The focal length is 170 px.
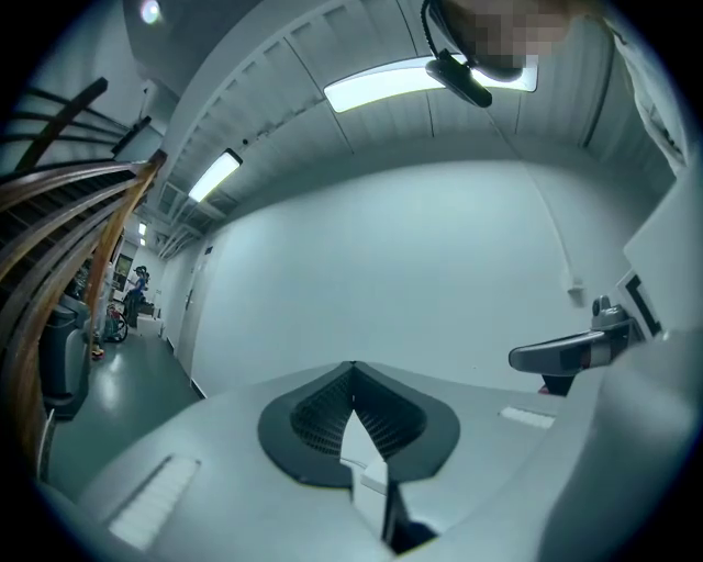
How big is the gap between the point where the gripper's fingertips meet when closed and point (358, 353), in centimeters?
66.5

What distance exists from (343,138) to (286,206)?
0.79 m

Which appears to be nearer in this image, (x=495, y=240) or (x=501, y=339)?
(x=501, y=339)

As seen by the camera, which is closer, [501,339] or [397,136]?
[501,339]

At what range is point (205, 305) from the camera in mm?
1539

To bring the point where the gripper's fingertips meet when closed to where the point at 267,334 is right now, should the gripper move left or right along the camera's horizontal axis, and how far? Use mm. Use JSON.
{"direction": "left", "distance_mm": 554}

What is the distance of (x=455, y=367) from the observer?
0.53 metres

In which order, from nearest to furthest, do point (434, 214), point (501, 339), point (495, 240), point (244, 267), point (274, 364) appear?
1. point (501, 339)
2. point (495, 240)
3. point (434, 214)
4. point (274, 364)
5. point (244, 267)

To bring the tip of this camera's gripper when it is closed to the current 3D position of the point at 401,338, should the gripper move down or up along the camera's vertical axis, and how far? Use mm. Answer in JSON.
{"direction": "down", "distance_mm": 194}

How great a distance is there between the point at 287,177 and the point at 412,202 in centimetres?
150.0

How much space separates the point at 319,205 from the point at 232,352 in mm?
1351

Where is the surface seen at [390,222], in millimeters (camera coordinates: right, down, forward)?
(218, -321, 875)

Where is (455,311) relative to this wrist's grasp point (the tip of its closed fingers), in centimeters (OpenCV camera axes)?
(41.5, 7.4, 49.2)

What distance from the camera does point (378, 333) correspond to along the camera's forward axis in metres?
0.71

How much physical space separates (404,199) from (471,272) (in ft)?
1.82

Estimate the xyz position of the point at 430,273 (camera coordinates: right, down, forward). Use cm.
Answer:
(35.2, -2.7, 69.7)

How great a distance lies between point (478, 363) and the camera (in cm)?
49.7

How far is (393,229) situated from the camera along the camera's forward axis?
849 mm

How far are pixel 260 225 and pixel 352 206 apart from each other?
1.02 m

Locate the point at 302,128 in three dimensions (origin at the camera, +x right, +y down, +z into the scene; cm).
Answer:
(-40.9, -128.0, 107.8)

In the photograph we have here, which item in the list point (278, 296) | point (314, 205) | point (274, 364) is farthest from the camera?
point (314, 205)

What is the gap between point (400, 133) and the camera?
3.369 ft

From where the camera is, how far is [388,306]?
73.0 cm

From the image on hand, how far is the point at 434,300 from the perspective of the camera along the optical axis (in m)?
0.65

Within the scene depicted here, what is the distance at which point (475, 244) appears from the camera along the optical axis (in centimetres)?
64.5

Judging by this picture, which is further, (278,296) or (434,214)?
(278,296)

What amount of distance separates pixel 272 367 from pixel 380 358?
0.67 meters
